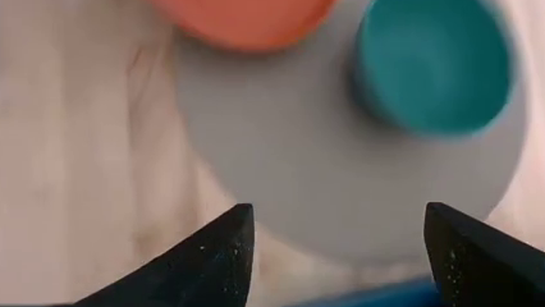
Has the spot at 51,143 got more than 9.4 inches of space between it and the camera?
yes
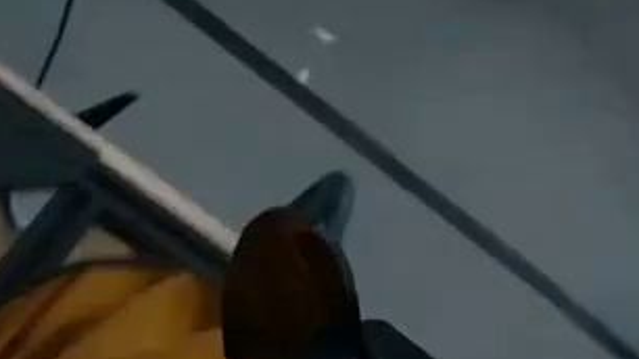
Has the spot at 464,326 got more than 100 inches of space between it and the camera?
no
